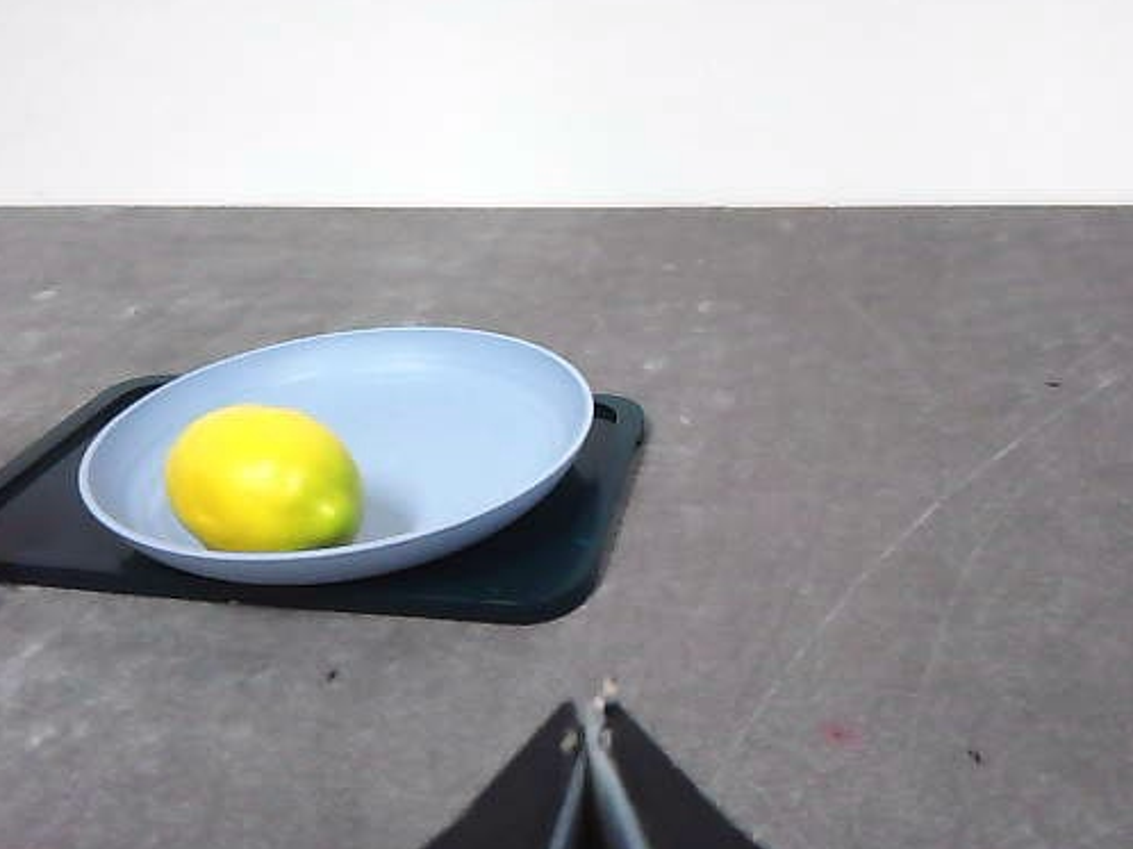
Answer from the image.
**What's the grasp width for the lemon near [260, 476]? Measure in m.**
That'd be about 0.065 meters.

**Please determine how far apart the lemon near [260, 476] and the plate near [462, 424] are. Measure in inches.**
They're about 5.1 inches apart.

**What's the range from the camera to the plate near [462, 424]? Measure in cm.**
Depth: 45.3 centimeters.

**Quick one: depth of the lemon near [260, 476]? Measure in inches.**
13.3 inches or so.

